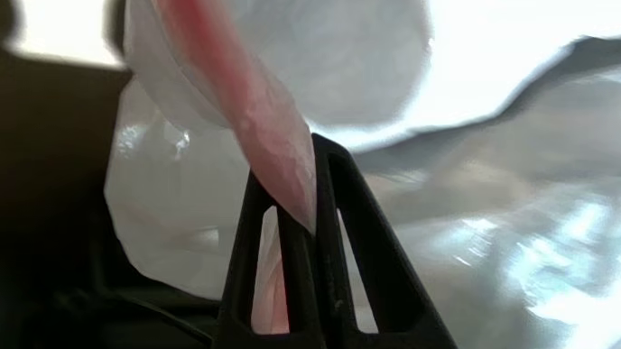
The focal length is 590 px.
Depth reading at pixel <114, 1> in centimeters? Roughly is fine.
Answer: 47
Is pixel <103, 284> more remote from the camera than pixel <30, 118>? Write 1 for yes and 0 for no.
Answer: 0
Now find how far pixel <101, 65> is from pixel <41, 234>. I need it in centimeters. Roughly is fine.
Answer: 17
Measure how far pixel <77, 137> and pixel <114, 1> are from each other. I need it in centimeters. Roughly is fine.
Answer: 12
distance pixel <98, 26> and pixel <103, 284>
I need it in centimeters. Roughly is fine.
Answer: 21
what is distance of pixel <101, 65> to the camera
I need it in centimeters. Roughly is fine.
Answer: 49
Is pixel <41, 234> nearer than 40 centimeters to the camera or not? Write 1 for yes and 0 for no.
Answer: 0
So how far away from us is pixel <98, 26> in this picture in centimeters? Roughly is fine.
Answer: 47
